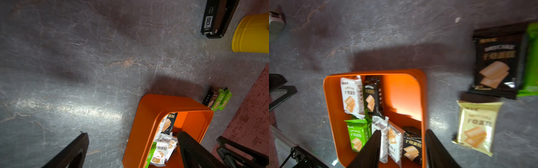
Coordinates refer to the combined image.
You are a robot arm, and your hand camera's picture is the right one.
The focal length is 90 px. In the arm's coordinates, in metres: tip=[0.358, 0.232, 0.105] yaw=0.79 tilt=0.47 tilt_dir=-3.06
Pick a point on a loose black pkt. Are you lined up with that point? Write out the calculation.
Loose black pkt: pixel (497, 61)
Going straight down, the gripper lands at: (420, 103)
Error right in the picture: about 0.098 m
Error up in the picture: about 0.072 m
Picture right, in the arm's axes = (cos(yaw), sin(yaw)) = (cos(0.79), sin(0.79)) = (0.704, 0.710)
Picture up, in the arm's axes = (-sin(yaw), cos(yaw)) = (-0.710, 0.704)
Move = error right * picture right + error up * picture up = 0.098 * (0.704, 0.710) + 0.072 * (-0.710, 0.704) = (0.018, 0.120) m
New position = tip + move = (0.358, 0.232) + (0.018, 0.120) = (0.376, 0.352) m
Distance to move = sqrt(0.018^2 + 0.120^2) = 0.121 m
Lined up (within 0.02 m)? 0.121 >= 0.02, so no
